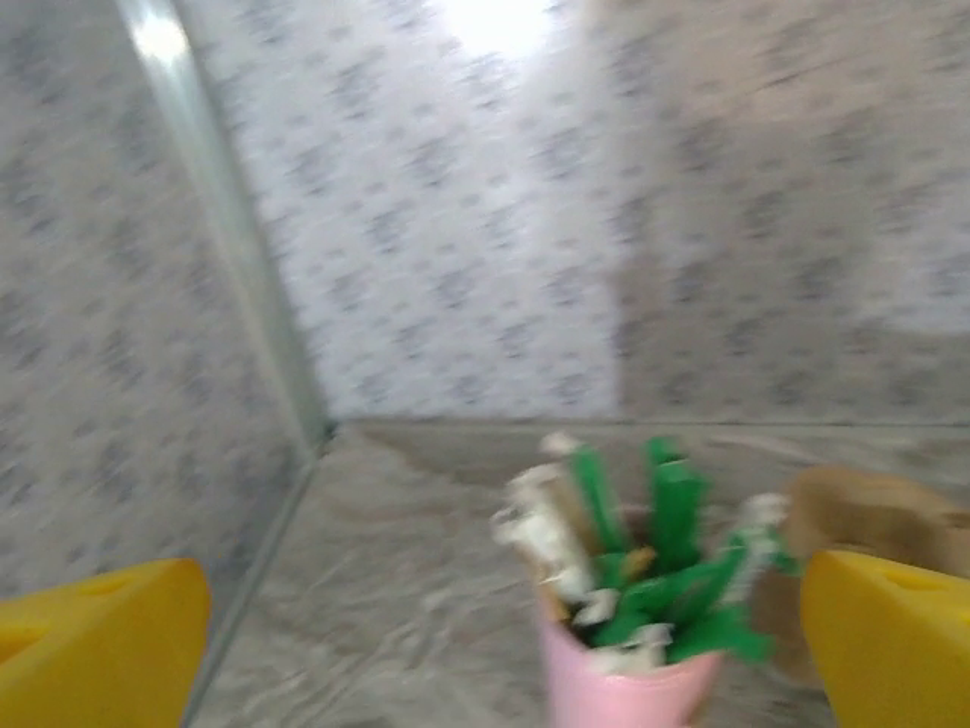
The pink cup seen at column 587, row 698 left of the gripper?
Answer: No
End effector frame, image vertical: up or down toward the pink cup?
Answer: Down
Suppose you drive the end effector forward by 11cm. Would you still come up short of the pink cup?
Answer: Yes
